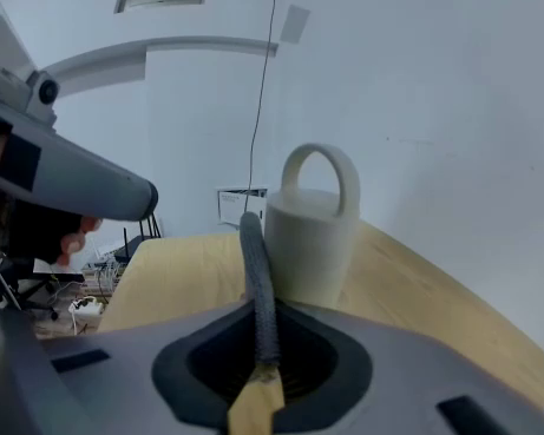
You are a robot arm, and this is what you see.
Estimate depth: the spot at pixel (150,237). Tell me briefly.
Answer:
About 84.0 cm.
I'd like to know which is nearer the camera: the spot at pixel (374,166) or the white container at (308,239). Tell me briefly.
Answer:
The white container at (308,239) is nearer.
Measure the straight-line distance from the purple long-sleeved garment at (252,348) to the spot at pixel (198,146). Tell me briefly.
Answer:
I can't see the purple long-sleeved garment here.
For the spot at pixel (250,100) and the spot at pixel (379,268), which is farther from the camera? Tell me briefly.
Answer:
The spot at pixel (250,100), it's more distant.
